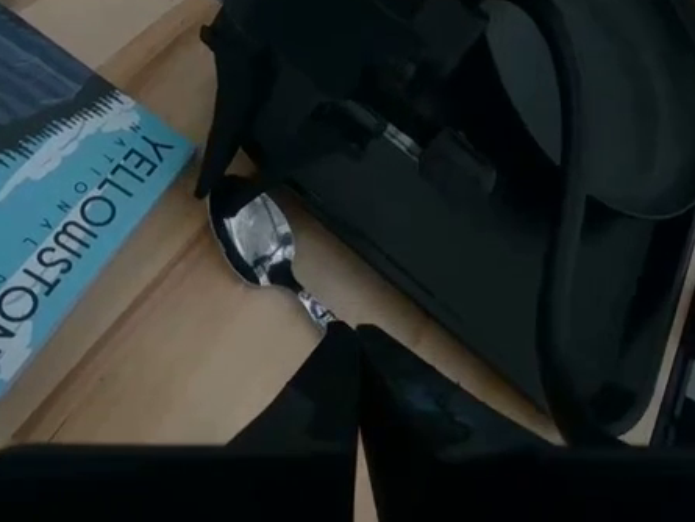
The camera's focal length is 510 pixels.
As far as I can tell, pixel <627, 160> is 42 cm from the camera.
The straight-line distance between pixel <617, 427> and pixel <213, 183> is 30 cm.
In camera coordinates, pixel <331, 360> has a depth of 8 cm.
The distance from the camera to pixel <213, 183> is 24 cm.
